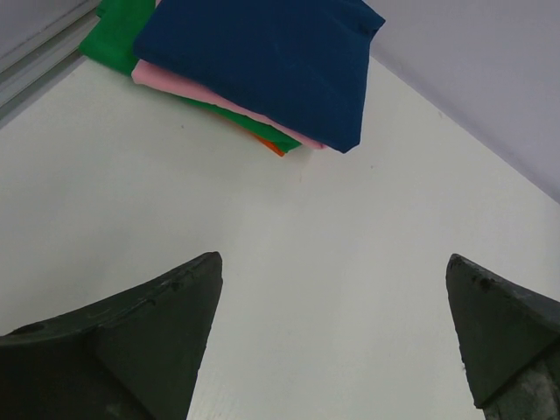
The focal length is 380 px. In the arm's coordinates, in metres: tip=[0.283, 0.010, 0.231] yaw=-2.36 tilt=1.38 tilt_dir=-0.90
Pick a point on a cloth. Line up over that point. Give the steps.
Cloth: pixel (276, 52)
Spot straight below the gripper: (205, 338)
Error right in the image ≈ 0.005 m
Error up in the image ≈ 0.251 m
Image right, in the arm's axes = (cos(yaw), sin(yaw)) = (cos(-2.36), sin(-2.36)) = (-0.710, -0.704)
Image up, in the arm's axes = (-sin(yaw), cos(yaw)) = (0.704, -0.710)
Move = error right * image right + error up * image up = 0.005 * (-0.710, -0.704) + 0.251 * (0.704, -0.710) = (0.173, -0.182) m
New position = tip + move = (0.283, 0.010) + (0.173, -0.182) = (0.456, -0.172) m
Distance to move = sqrt(0.173^2 + (-0.182)^2) = 0.251 m
Lined up already (within 0.02 m)? 0.251 >= 0.02, so no
